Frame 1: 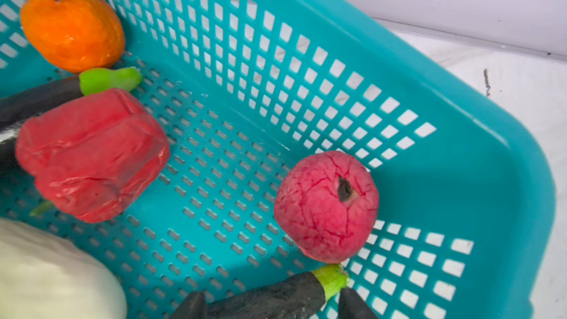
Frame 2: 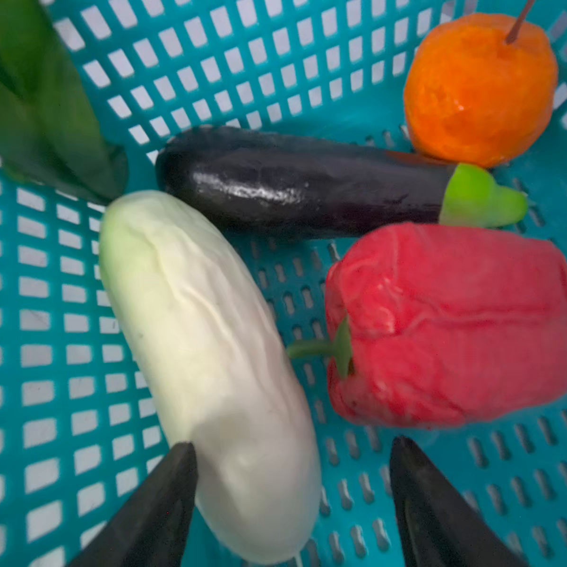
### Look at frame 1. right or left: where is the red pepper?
left

